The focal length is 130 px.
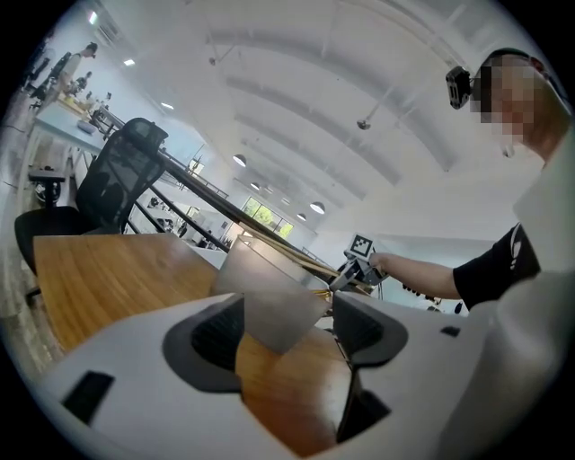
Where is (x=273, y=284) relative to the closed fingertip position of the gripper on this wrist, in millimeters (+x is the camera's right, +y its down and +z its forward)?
(-46, 97, 237)

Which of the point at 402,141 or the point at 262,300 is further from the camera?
the point at 402,141

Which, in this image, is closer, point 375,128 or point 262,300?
point 262,300

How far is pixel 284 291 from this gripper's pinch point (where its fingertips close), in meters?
0.257

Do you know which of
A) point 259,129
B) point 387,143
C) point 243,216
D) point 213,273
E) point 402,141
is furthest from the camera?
point 259,129

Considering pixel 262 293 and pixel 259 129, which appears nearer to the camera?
pixel 262 293

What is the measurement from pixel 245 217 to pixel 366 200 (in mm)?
4822

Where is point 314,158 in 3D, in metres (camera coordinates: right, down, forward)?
(0.897, -2.304, 4.132)

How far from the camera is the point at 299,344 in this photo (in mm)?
424

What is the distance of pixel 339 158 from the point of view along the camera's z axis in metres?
3.534

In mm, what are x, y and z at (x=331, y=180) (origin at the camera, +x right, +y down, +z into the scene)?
(1570, -1713, 4526)

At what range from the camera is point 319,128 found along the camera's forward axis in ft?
9.544

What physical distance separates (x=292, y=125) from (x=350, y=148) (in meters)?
1.770

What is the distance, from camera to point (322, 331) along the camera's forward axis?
599 mm

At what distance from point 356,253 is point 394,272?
0.464 ft

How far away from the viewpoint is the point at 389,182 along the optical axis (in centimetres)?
306.6

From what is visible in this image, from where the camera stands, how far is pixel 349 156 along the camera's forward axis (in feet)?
10.562

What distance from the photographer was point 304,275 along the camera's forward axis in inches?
22.64

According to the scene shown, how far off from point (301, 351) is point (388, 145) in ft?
11.737

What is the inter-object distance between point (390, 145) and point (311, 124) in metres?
1.950

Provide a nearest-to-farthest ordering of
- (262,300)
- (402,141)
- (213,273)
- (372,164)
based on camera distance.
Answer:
1. (262,300)
2. (213,273)
3. (402,141)
4. (372,164)

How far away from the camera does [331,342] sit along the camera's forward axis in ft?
1.772

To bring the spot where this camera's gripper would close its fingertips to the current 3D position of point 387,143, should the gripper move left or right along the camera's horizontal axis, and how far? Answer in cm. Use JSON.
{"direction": "right", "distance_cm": 210.7}

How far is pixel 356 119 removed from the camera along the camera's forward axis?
2.186 metres

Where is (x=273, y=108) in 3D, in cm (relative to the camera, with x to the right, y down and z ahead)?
(-38.5, -330.4, 299.1)

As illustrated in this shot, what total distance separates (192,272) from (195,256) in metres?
0.131

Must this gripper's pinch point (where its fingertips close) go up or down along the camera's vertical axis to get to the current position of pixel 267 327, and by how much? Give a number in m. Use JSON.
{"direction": "down", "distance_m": 0.234}
